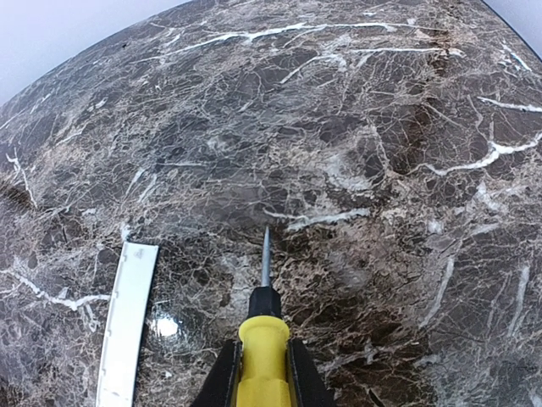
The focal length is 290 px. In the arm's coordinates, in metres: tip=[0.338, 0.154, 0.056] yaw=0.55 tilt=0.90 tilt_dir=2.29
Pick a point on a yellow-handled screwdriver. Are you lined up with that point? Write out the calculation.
Yellow-handled screwdriver: pixel (266, 369)
Where the gripper would land, going straight down: (264, 351)
Error right in the image: about 0.003 m
Error up in the image: about -0.005 m
Image right, in the arm's axes = (cos(yaw), sin(yaw)) = (cos(0.55), sin(0.55)) = (0.853, 0.523)
Image up, in the arm's axes = (-sin(yaw), cos(yaw)) = (-0.523, 0.853)
Move = error right * image right + error up * image up = 0.003 * (0.853, 0.523) + (-0.005) * (-0.523, 0.853) = (0.005, -0.003) m
New position = tip + move = (0.338, 0.154) + (0.005, -0.003) = (0.343, 0.151) m
Distance to move = sqrt(0.005^2 + (-0.003)^2) = 0.006 m
Lined up (within 0.02 m)? 0.006 < 0.02, so yes
